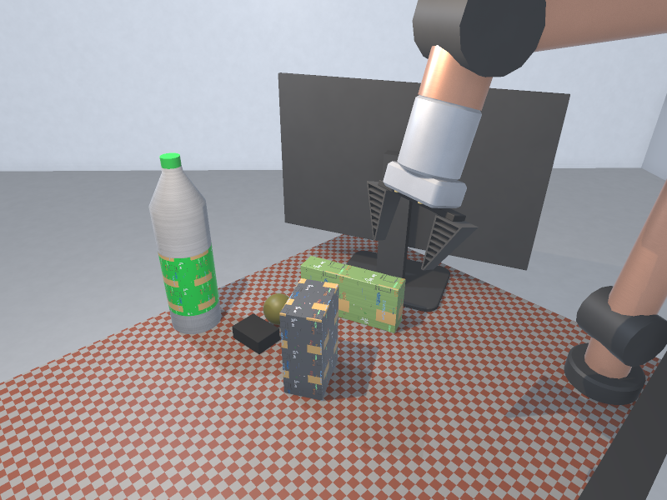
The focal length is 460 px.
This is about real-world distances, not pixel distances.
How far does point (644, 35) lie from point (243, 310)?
71.9cm

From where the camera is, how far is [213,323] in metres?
0.827

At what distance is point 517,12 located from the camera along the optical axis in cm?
37.4

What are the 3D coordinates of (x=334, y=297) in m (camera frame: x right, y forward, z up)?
(0.002, 0.671, -0.069)

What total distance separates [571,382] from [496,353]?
0.118m

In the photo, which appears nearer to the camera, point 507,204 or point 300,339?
point 300,339

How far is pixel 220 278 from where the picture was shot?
2.108m

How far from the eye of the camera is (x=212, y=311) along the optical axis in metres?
0.816

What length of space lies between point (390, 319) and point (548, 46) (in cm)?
50.6

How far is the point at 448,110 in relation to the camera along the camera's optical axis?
16.13 inches

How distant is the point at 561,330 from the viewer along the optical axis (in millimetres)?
833

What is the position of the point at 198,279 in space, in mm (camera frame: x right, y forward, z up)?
(-227, 768, -49)

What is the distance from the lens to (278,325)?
83.8 cm

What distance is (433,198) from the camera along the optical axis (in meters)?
0.429

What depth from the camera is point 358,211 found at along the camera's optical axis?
929mm

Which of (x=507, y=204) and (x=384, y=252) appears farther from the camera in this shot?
(x=384, y=252)

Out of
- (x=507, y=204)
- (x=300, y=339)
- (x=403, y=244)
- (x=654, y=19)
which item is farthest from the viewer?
(x=403, y=244)

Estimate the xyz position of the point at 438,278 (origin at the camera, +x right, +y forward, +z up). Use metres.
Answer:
(0.221, 0.964, -0.060)

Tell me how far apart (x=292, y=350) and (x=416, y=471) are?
0.225 m

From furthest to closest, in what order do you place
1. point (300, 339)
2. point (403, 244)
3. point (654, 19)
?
point (403, 244)
point (300, 339)
point (654, 19)

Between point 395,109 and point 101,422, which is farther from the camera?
point 395,109

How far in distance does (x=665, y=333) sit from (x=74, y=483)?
31.44 inches

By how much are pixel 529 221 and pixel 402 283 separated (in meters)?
0.248
